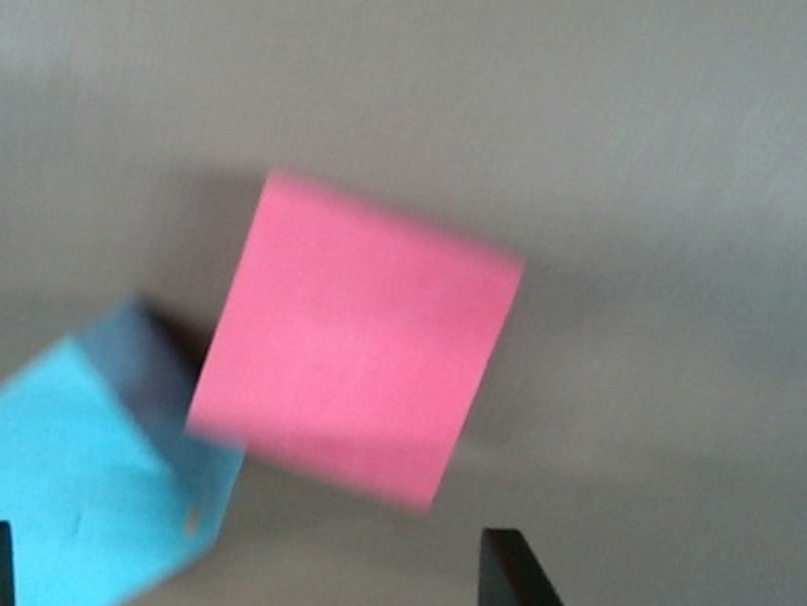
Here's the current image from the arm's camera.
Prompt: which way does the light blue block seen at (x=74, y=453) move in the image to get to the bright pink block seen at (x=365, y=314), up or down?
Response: up

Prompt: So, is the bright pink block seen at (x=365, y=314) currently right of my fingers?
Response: yes

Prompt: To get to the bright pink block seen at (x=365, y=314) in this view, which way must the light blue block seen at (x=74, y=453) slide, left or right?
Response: right

